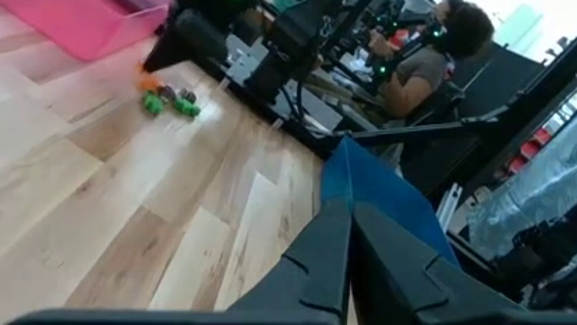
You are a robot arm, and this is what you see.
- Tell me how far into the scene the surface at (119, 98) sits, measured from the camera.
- approximately 48.9 cm
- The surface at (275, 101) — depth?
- approximately 76.8 cm
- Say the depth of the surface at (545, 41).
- approximately 421.5 cm
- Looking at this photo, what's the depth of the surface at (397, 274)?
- approximately 6.9 cm
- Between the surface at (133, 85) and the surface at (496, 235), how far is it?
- approximately 275.4 cm
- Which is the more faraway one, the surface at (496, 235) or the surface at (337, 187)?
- the surface at (496, 235)
